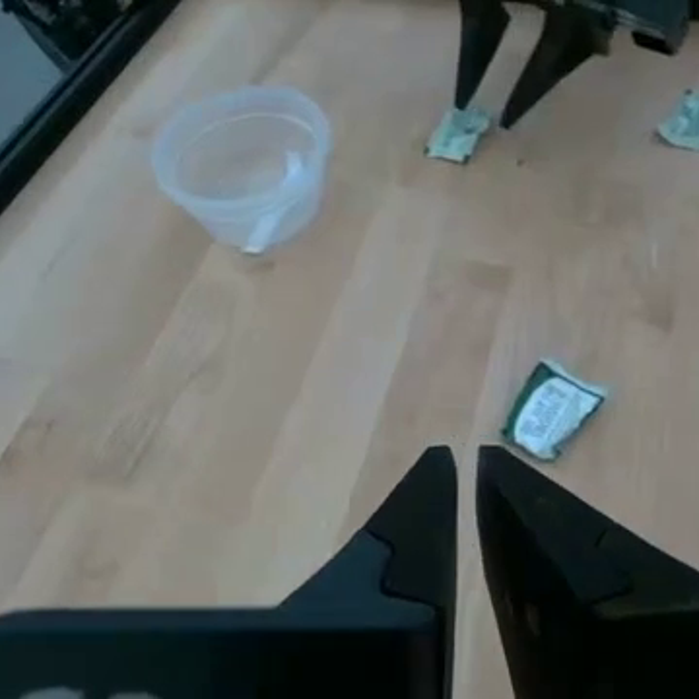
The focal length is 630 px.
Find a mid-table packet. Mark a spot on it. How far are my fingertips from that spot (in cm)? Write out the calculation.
Where the fingertips would meet: at (459, 466), depth ≈ 11.0 cm
Mid-table packet: at (554, 412), depth ≈ 31.8 cm
Ahead = object depth − fingertip depth = 31.8 − 11.0 = 20.8 cm
Right of the fingertips ≈ 6.7 cm
Down from the fingertips ≈ 0.9 cm
Total distance = √(ahead² + right² + down²) = √(20.8² + 6.7² + 0.9²) = 21.9 cm
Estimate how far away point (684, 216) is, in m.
0.389
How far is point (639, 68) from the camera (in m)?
0.469
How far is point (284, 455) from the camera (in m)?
0.322
